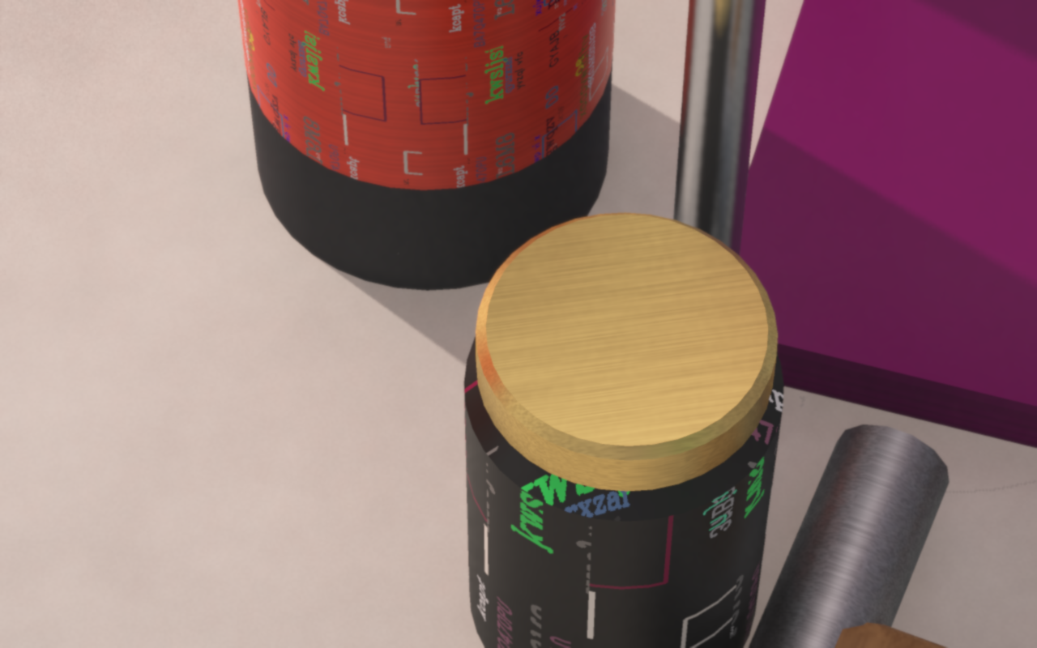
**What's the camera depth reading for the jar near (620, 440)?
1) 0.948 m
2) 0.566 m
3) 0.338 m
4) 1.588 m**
2) 0.566 m

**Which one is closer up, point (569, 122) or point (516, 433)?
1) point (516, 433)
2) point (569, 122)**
1) point (516, 433)

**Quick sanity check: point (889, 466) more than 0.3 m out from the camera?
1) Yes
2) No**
1) Yes

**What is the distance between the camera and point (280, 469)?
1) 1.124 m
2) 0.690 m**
2) 0.690 m

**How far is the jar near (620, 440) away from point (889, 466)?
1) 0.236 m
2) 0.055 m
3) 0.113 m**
3) 0.113 m

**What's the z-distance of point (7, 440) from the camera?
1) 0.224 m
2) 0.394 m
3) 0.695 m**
3) 0.695 m

